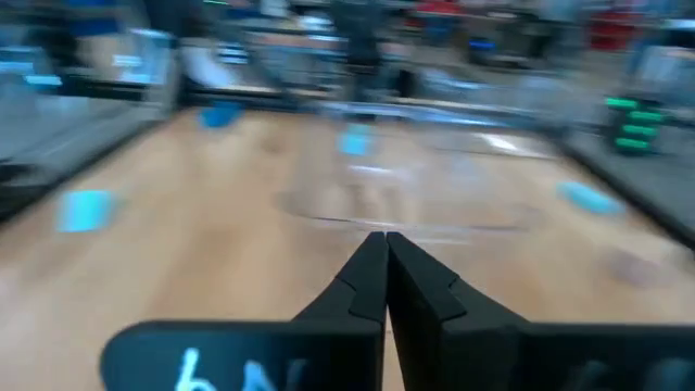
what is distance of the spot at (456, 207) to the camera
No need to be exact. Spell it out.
Forty-five centimetres

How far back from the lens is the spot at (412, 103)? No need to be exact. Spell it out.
Seventy-six centimetres

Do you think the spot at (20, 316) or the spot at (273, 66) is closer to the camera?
The spot at (20, 316)

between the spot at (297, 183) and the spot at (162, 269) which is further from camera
The spot at (297, 183)

